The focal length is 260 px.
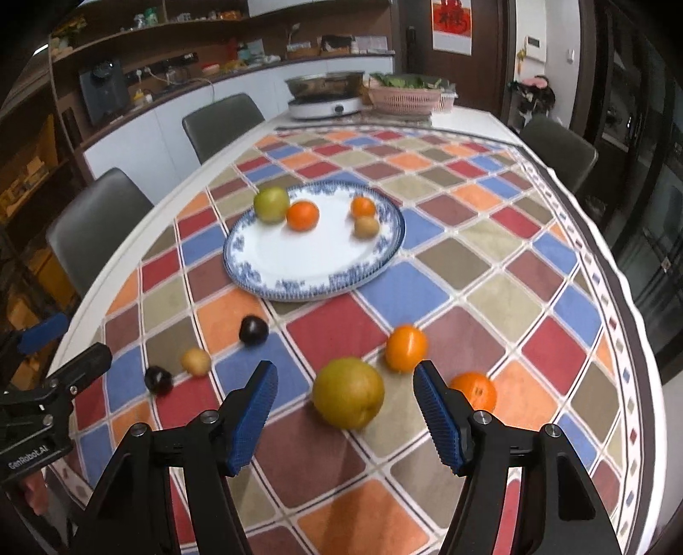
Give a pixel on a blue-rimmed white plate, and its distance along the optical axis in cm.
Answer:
(299, 286), 24.7 cm

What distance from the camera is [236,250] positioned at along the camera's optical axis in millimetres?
291

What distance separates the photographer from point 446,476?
0.468ft

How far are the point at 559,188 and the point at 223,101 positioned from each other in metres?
1.10

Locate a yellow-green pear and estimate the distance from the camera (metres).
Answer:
(348,393), 0.149 metres

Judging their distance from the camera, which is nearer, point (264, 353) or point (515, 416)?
point (515, 416)

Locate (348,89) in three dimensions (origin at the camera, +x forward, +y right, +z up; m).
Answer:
(0.621, 0.011, 0.620)

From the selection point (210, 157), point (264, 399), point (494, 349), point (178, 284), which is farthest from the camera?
point (210, 157)

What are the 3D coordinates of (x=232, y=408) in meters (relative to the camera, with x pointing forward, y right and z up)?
(0.078, -0.039, -0.039)

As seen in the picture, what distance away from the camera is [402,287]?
251mm

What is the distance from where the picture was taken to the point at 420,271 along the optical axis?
10.32 inches

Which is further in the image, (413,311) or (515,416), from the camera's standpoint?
(413,311)

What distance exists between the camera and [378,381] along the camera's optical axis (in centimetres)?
15.9

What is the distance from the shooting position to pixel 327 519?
131 mm

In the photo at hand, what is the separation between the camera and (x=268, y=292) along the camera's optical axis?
0.796ft

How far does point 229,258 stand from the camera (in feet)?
0.92

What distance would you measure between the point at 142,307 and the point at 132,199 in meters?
0.66

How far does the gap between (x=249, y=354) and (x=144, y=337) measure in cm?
14.6

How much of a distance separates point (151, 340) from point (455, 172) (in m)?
0.52
